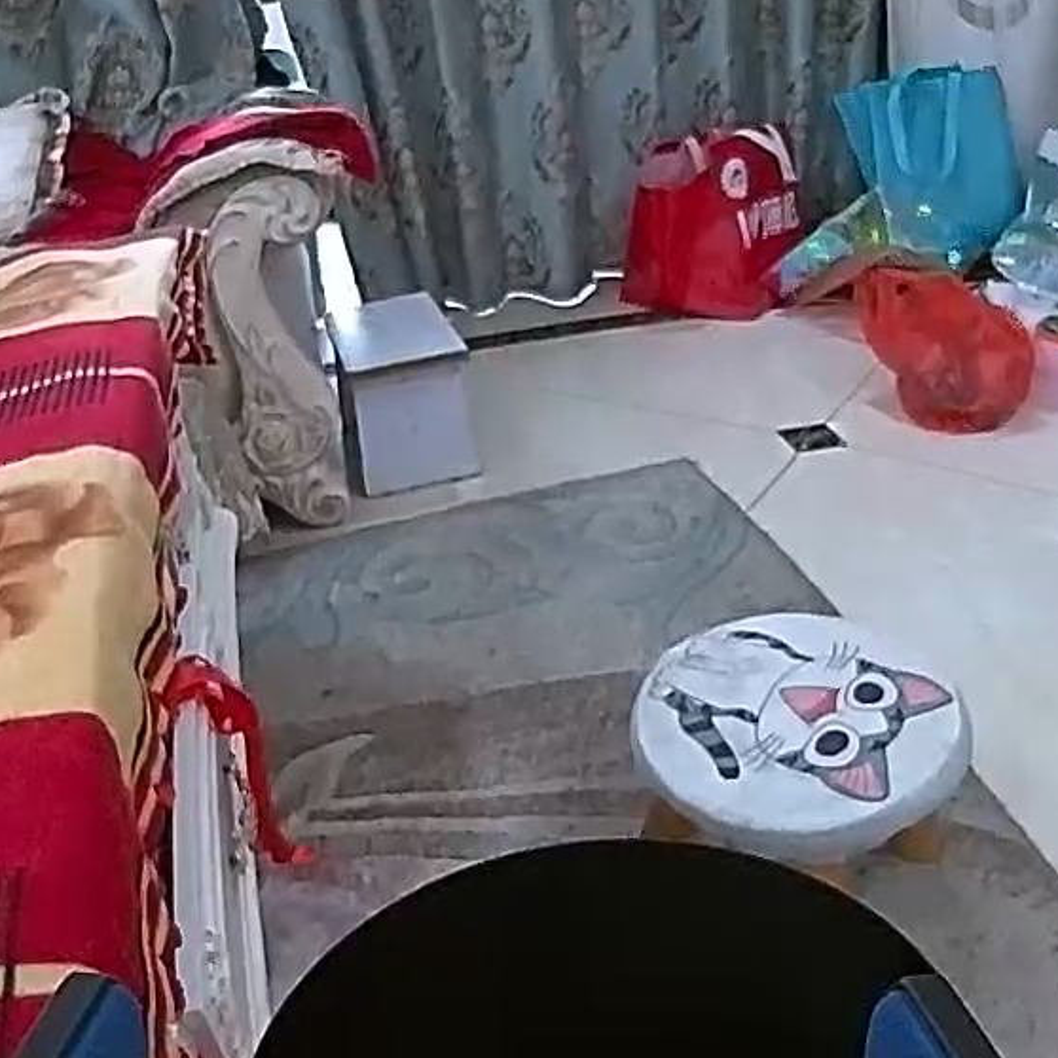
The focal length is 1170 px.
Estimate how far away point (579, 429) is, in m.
1.727
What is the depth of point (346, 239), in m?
2.057
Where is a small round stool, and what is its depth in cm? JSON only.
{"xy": [787, 734], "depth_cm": 86.6}
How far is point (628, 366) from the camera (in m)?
1.926
